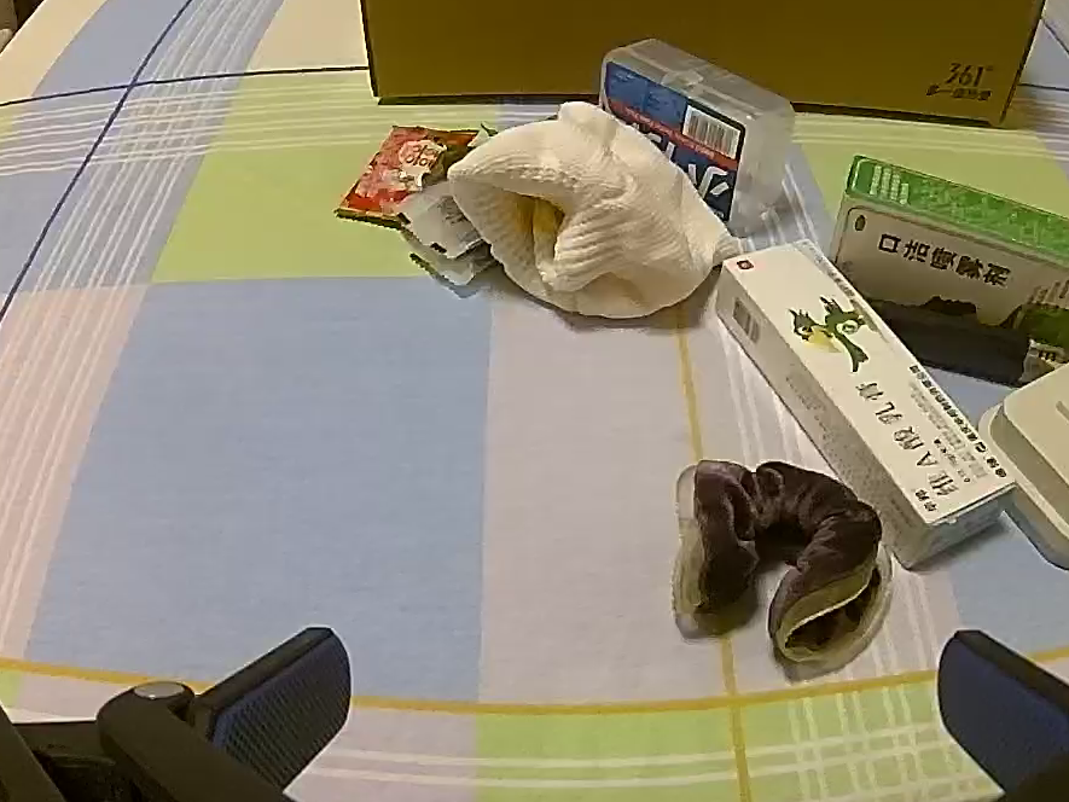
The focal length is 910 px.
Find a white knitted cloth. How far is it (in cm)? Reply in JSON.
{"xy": [586, 221], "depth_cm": 30.5}
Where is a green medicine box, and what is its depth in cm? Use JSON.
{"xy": [991, 257], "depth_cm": 30.9}
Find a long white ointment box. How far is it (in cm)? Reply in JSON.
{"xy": [858, 396], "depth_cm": 29.0}
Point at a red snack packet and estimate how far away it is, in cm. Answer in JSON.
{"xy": [405, 167], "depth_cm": 37.4}
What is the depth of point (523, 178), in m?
0.298
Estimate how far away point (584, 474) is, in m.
0.296
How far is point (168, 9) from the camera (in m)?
0.490
